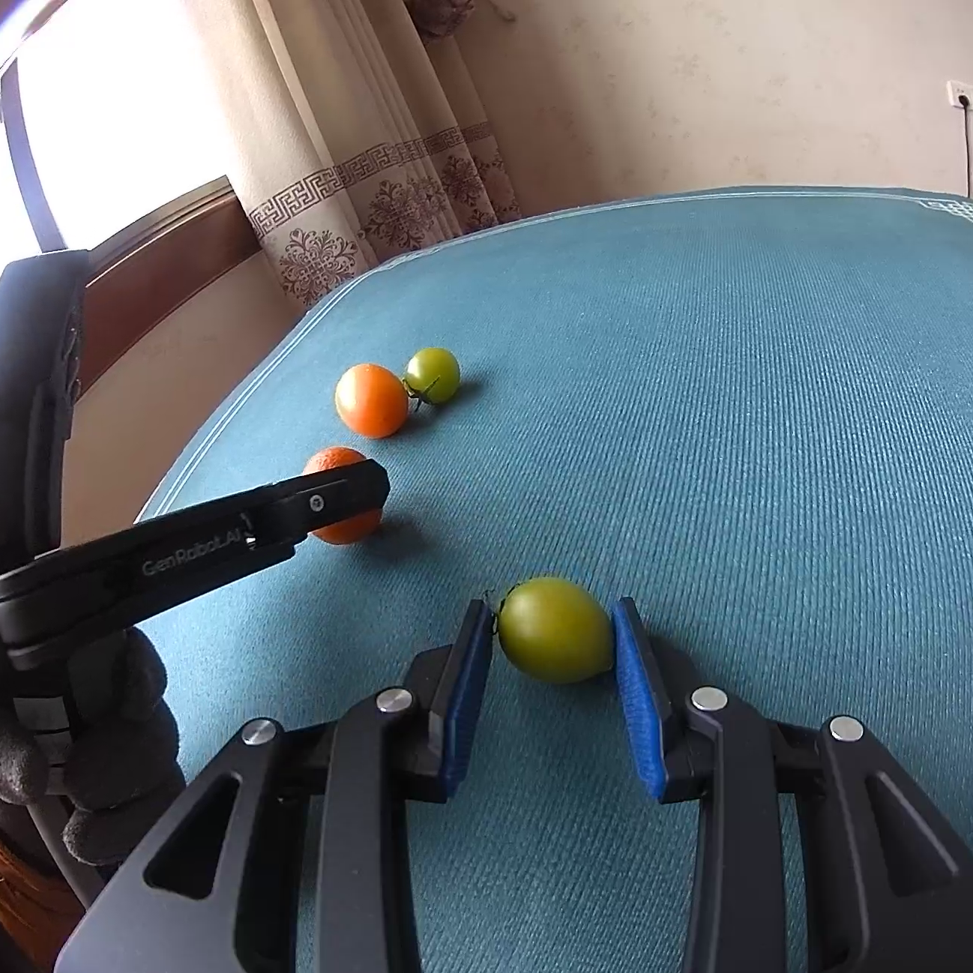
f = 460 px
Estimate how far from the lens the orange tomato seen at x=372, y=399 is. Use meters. About 0.212 m from the camera.
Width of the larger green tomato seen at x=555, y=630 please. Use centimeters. I'd put it at 2.9 cm.
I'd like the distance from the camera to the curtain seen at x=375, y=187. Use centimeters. That's 63.1 cm.
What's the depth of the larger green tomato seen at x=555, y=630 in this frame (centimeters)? Estimated at 10.6 cm.
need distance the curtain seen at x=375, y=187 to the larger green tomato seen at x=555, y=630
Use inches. Roughly 32.7 in in a straight line.
